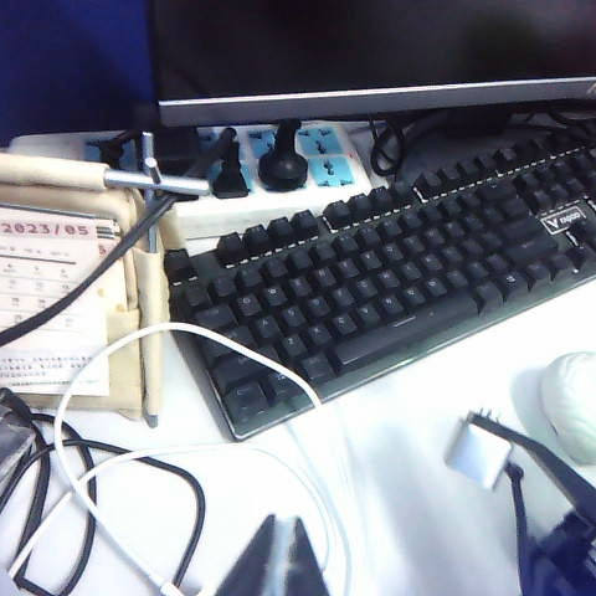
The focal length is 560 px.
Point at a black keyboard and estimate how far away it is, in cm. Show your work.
Location: (427, 268)
Edge pixels: (406, 185), (454, 340)
Size in the image = sqrt((454 - 406)^2 + (340 - 185)^2) = 162 px
Actual size: about 12.8 cm
Depth = focal length * actual size / size in the image = 560 * 12.8 / 162 = 44.2 cm
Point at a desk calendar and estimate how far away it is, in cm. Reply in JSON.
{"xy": [19, 298], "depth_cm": 29.5}
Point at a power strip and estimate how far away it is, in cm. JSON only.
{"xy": [216, 221], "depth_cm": 42.3}
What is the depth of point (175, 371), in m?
0.38
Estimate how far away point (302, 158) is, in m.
0.44
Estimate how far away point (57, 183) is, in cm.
26.7
